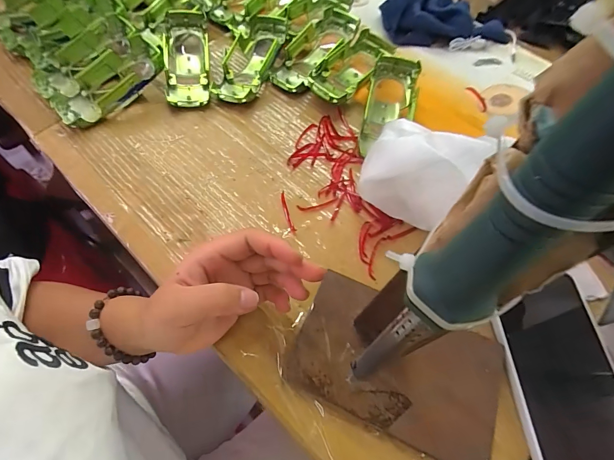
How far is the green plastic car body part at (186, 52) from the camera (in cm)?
44.1
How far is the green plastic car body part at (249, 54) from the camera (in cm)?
43.7
